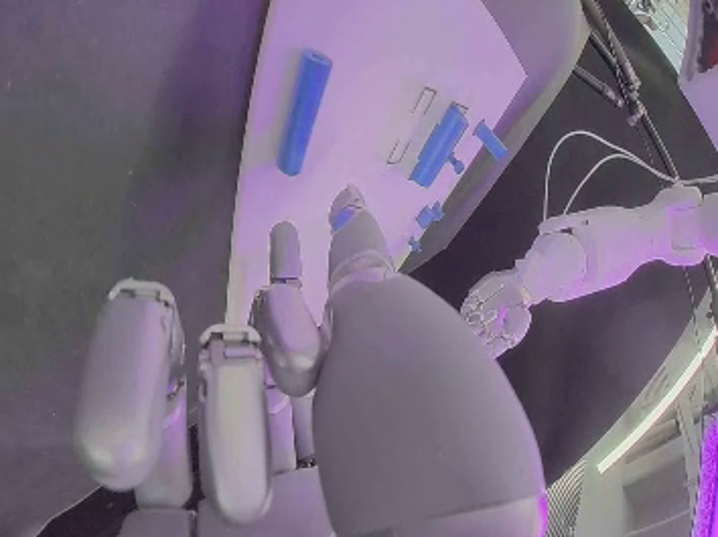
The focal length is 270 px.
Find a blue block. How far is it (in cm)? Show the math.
Location: (313, 69)
Edge pixels: (284, 171), (319, 53)
Size in the image = sqrt((319 - 284)**2 + (171 - 53)**2) = 123 px
Actual size ~ 4.9 cm
Depth = focal length * actual size / size in the image = 270 * 4.9 / 123 = 10.8 cm
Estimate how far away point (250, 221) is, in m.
0.159
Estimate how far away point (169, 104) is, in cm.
8.2
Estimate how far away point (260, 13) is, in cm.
8.0
